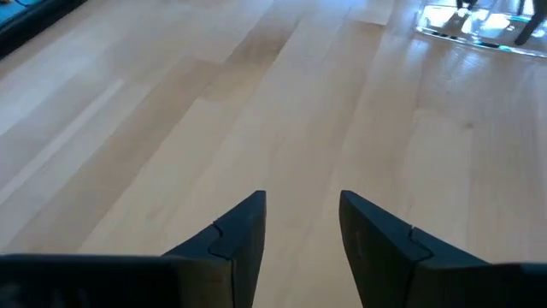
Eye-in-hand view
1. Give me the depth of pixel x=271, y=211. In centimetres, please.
19.4 centimetres
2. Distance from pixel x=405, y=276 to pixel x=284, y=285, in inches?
4.8 inches
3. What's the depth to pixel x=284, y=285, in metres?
0.167 metres
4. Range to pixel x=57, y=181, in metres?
0.218 metres
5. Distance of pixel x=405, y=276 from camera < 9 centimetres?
yes
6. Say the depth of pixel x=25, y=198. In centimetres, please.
21.2 centimetres
